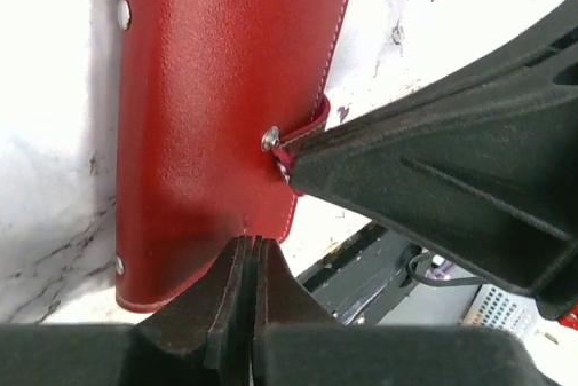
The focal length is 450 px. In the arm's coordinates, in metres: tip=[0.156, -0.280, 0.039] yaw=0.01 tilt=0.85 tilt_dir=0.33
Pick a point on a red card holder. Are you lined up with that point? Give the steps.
Red card holder: at (231, 33)
Where the gripper would land if lowered straight down: (202, 213)
Error right in the picture ≈ 0.000 m
Error up in the picture ≈ 0.069 m
Picture right, in the arm's axes = (cos(yaw), sin(yaw)) = (cos(0.01), sin(0.01)) = (1.000, 0.010)
Picture up, in the arm's axes = (-sin(yaw), cos(yaw)) = (-0.010, 1.000)
Move = error right × picture right + error up × picture up = 0.000 × (1.000, 0.010) + 0.069 × (-0.010, 1.000) = (-0.001, 0.069) m
Target = tip + move = (0.156, -0.280) + (-0.001, 0.069) = (0.155, -0.211) m
Distance to move = √((-0.001)² + 0.069²) = 0.069 m
Lined up (within 0.02 m)? 0.069 ≥ 0.02, so no
